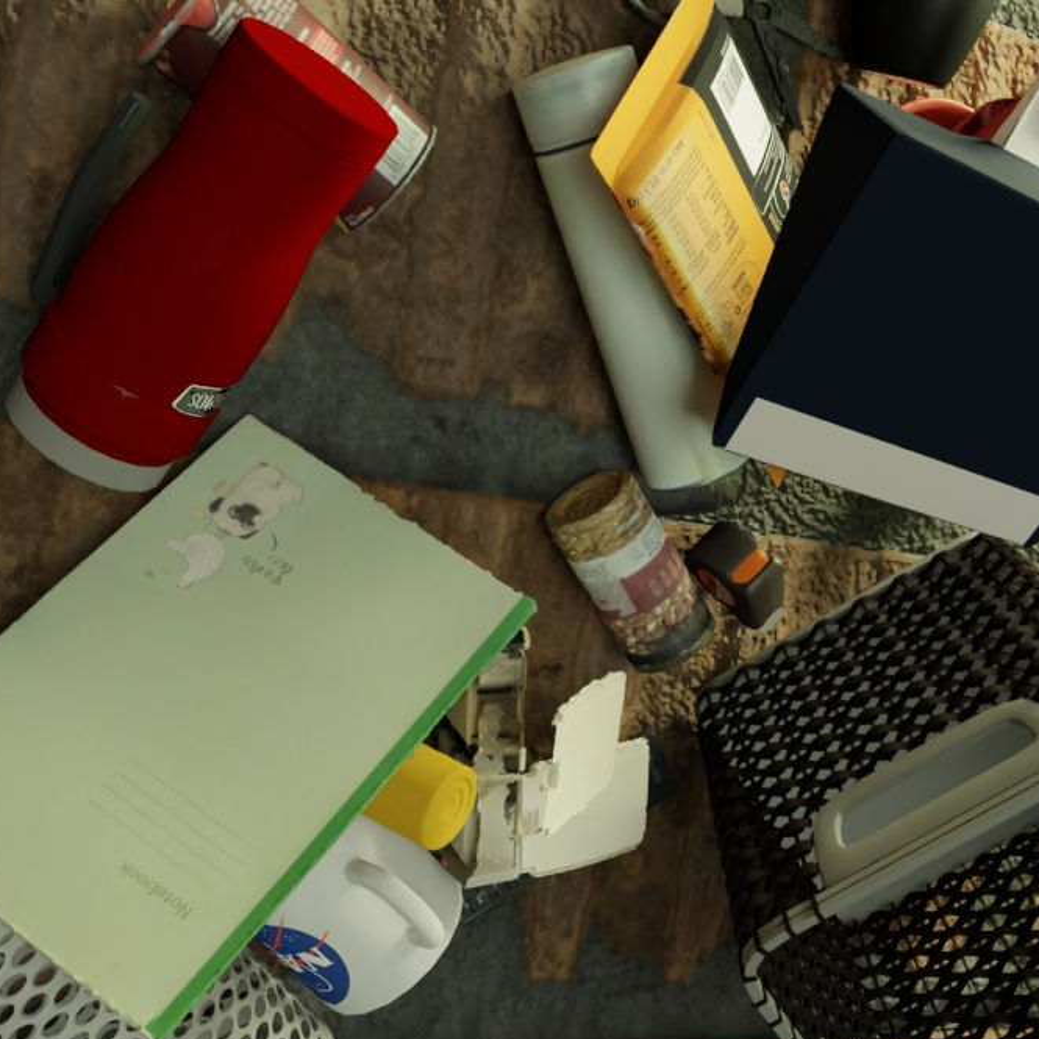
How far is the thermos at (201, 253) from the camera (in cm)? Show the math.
Opposite edges: (329, 62), (61, 465)
Real size parallel to the image plane ~ 21.0 cm
Size in pixels = sqrt((329 - 61)**2 + (465 - 62)**2) = 484 px
Focal length ~ 1430 px
Distance = focal length * real size / size in pixels = 1430 * 21.0 / 484 = 62.0 cm
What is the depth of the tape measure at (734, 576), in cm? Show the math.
Opposite edges: (700, 536), (782, 616)
Real size parallel to the image plane ~ 6.7 cm
Size in pixels = sqrt((782 - 700)**2 + (616 - 536)**2) = 115 px
Distance = focal length * real size / size in pixels = 1430 * 6.7 / 115 = 83.3 cm
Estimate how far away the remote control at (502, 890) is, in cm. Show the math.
Opposite edges: (462, 893), (671, 769)
Real size parallel to the image plane ~ 14.2 cm
Size in pixels = sqrt((671 - 462)**2 + (893 - 769)**2) = 243 px
Distance = focal length * real size / size in pixels = 1430 * 14.2 / 243 = 83.6 cm
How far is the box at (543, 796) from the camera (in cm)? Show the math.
Opposite edges: (525, 627), (524, 877)
Real size parallel to the image plane ~ 12.7 cm
Size in pixels = sqrt((525 - 524)**2 + (877 - 627)**2) = 250 px
Distance = focal length * real size / size in pixels = 1430 * 12.7 / 250 = 72.6 cm
